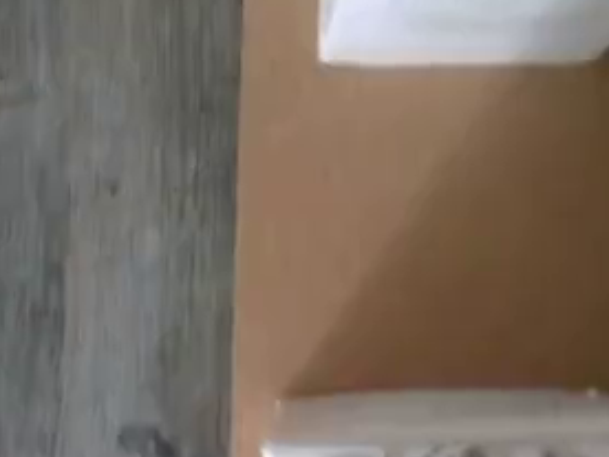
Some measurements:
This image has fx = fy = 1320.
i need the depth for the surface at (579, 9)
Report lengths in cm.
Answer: That's 26.9 cm.
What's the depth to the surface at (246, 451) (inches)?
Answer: Around 12.6 in.
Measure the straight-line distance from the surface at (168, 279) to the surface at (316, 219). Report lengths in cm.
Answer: My estimate is 8.2 cm.
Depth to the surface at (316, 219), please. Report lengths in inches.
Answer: Looks like 12.7 in.
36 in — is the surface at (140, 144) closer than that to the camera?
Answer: yes
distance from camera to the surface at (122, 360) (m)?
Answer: 0.389 m or so.
